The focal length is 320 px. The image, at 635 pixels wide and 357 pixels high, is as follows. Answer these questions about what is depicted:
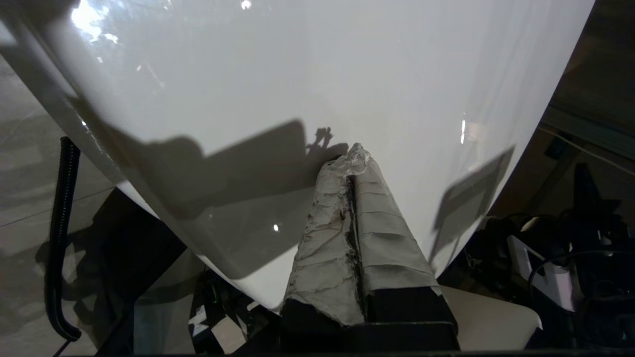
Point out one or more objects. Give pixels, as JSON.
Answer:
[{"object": "glossy lid", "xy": [298, 74]}]

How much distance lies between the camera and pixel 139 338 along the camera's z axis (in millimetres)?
485

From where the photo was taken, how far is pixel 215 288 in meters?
0.63
